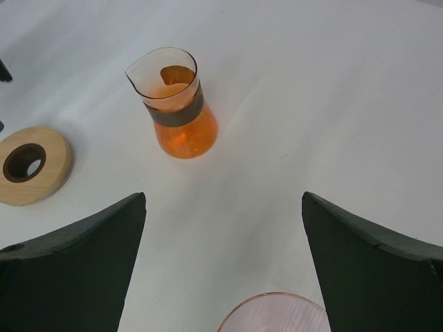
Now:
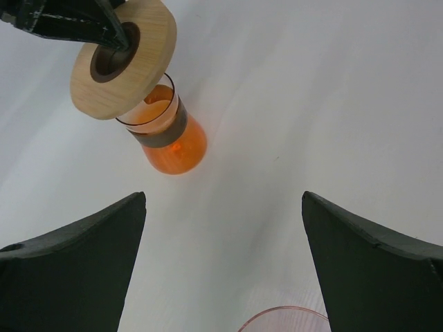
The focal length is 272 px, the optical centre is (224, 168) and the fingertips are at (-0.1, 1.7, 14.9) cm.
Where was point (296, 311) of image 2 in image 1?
[289, 299]
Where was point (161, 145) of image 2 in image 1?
[173, 125]
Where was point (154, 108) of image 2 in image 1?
[172, 88]
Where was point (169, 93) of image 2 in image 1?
[190, 76]
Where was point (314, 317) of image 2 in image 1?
[308, 306]
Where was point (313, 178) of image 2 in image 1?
[318, 179]
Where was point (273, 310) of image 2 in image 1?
[264, 295]
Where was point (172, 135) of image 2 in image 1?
[186, 117]
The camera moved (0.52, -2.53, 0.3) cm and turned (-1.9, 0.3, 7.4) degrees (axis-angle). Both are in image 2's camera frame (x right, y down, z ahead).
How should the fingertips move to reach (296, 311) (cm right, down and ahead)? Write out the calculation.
Match in image 1: (289, 299)
Lens distortion: small
Without the rotation = (289, 299) rotated by (1.9, -0.3, -7.4) degrees = (302, 279)
Disparity in y = 279 - 311 = -32 px
Pixels from centre = 279 - 168 = 111 px
Depth = (focal length · move down - pixels from centre · move ahead) / disparity = (272 · (-2.53) - 111 · 0.3) / (-32) = (-688.16 - 33.3) / (-32) = -721.46 / (-32) = 22.5 cm
Right of the camera ≈ 6.0 cm
Down from the camera ≈ 12.1 cm
From the fingertips = (right, down, depth) - fingertips = (6.0, 12.1, 22.5) - (-0.1, 1.7, 14.9) = (6.1, 10.4, 7.6) cm
Between the fingers? no
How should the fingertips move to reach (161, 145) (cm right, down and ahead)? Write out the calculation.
Match in image 1: (173, 125)
Lens distortion: small
Without the rotation = (173, 125) rotated by (1.9, -0.3, -7.4) degrees = (166, 123)
Disparity in y = 123 - 145 = -22 px
Pixels from centre = 123 - 168 = -45 px
Depth = (focal length · move down - pixels from centre · move ahead) / disparity = (272 · (-2.53) - (-45) · 0.3) / (-22) = (-688.16 - (-13.5)) / (-22) = -674.66 / (-22) = 30.7 cm
Right of the camera = (x - centre x) · depth / focal length = (161 - 224) · 30.7 / 272 = -7.1 cm
Down from the camera = (y - centre y) · depth / focal length = (145 - 168) · 30.7 / 272 = -2.6 cm
From the fingertips = (right, down, depth) - fingertips = (-7.1, -2.6, 30.7) - (-0.1, 1.7, 14.9) = (-7.0, -4.3, 15.8) cm
Between the fingers? no
